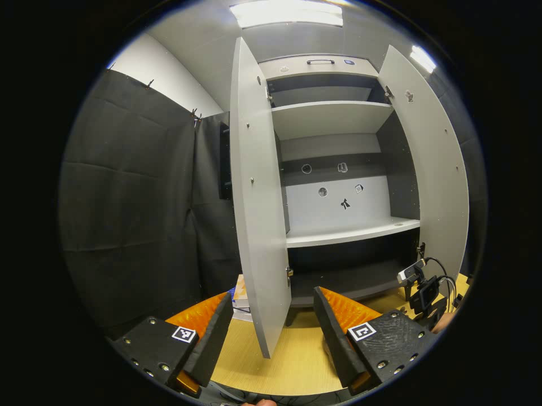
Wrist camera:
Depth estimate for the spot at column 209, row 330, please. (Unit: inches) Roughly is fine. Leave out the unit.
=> 3
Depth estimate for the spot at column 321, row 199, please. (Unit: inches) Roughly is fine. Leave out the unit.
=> 28
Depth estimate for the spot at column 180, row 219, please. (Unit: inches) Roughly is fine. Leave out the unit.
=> 47
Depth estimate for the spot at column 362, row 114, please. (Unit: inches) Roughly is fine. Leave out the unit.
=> 20
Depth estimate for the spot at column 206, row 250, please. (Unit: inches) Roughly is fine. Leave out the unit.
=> 50
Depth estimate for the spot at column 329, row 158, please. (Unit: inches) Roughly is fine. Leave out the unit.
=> 28
